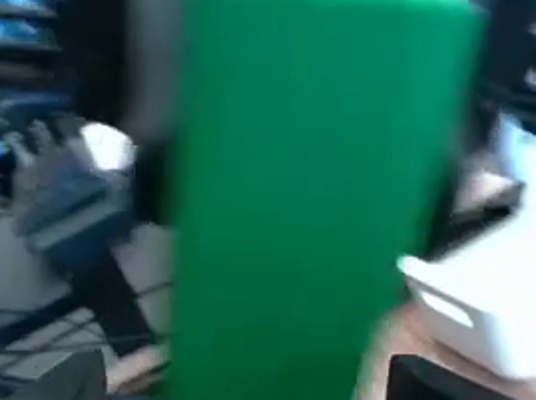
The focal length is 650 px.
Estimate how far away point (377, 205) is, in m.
0.080
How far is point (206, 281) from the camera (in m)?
0.088
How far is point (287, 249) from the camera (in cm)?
8.4
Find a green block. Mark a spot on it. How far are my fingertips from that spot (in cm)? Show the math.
Where the fingertips would meet: at (252, 379), depth: about 10.9 cm
Green block: at (319, 196), depth: about 8.0 cm
Forward = object depth - fingertip depth = 8.0 - 10.9 = -2.9 cm
Right of the fingertips: about 0.6 cm
Down from the fingertips: about -2.8 cm
Distance = sqrt(forward^2 + right^2 + down^2) = sqrt((-2.9)^2 + 0.6^2 + (-2.8)^2) = 4.1 cm
